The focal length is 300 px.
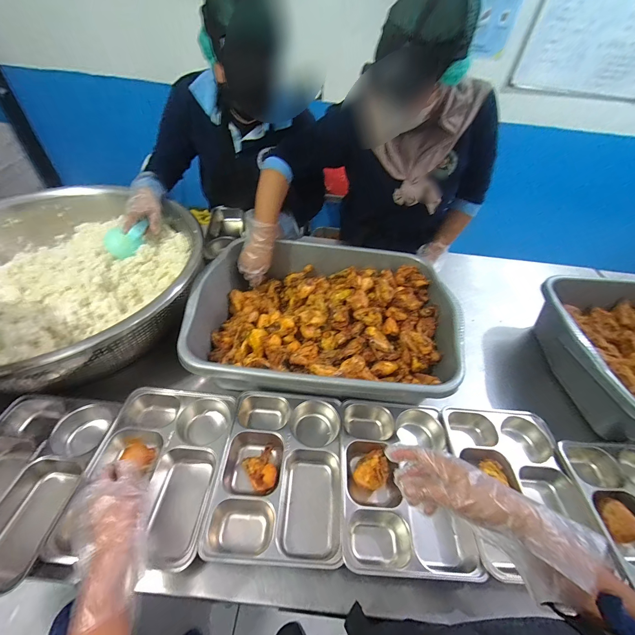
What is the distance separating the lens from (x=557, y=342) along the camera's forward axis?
74.2cm

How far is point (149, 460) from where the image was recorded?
472mm

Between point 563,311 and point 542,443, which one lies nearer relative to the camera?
point 542,443

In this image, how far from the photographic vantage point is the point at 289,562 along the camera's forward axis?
0.437 meters

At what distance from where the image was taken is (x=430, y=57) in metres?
0.554

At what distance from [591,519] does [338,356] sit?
53.7 centimetres

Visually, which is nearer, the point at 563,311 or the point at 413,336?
the point at 413,336

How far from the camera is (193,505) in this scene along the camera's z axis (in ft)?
1.773

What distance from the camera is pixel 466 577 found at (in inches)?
17.44

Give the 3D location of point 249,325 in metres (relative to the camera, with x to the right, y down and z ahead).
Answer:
(-0.164, 0.018, 0.712)

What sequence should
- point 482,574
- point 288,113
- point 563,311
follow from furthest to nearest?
point 288,113
point 563,311
point 482,574

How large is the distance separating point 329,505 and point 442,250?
0.870 meters

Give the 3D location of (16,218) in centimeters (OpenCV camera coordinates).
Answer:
(-86.9, -28.6, 86.0)

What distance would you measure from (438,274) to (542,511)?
2.830 ft

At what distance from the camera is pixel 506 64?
1898 mm

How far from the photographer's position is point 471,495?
352 millimetres

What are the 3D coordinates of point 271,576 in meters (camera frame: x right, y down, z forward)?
(-0.070, 0.396, 0.455)

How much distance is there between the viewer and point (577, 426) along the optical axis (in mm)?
734

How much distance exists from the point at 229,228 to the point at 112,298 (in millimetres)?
503

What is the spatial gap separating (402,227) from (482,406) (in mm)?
591

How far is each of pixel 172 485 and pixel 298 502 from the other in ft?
0.822

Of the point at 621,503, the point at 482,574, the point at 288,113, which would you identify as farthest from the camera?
the point at 288,113

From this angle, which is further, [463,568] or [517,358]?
[517,358]
